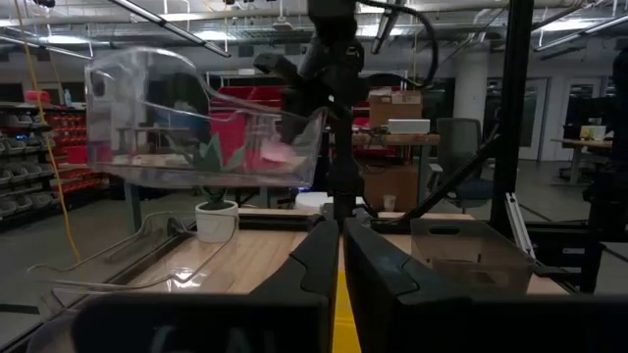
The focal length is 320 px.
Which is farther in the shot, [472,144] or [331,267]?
[472,144]

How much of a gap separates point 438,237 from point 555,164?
17.546 feet

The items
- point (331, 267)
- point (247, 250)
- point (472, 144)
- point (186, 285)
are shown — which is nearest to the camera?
point (331, 267)

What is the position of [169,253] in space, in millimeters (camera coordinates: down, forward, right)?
(151, 643, -299)

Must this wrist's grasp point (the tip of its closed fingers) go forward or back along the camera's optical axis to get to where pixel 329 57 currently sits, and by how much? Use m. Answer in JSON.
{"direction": "forward", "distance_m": 0.338}

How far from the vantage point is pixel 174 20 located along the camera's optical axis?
13.611ft

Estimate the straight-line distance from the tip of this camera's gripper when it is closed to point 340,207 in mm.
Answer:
612

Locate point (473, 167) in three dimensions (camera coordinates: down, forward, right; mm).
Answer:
(-27, 714, 355)

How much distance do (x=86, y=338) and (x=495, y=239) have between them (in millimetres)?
595

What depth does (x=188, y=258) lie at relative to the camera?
62.2 centimetres

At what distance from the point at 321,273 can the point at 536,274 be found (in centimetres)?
64.6

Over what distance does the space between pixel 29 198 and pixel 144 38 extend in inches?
110.66

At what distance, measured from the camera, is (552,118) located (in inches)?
183.95

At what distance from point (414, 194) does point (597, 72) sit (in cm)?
421.9

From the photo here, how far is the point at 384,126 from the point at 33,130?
3.891 m

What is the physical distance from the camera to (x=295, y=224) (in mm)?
791

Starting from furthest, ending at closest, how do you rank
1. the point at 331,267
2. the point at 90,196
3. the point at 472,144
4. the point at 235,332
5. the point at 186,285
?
1. the point at 90,196
2. the point at 472,144
3. the point at 186,285
4. the point at 331,267
5. the point at 235,332

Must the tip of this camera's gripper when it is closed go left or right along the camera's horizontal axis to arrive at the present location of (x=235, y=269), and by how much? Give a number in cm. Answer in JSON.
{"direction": "left", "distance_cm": 15.4}

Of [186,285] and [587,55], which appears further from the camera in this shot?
[587,55]

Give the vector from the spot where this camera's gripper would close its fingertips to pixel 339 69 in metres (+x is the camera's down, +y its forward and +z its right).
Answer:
(-0.170, 0.326, 0.021)

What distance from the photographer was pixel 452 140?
2.598 metres

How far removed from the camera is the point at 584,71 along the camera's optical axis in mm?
4499

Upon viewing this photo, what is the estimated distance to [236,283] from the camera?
51.7 cm

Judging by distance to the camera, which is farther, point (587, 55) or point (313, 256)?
point (587, 55)

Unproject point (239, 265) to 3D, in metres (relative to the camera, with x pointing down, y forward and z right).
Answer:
(0.160, 0.588, -0.141)

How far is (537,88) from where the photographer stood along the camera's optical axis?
4697 millimetres

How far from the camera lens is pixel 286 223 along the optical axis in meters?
0.800
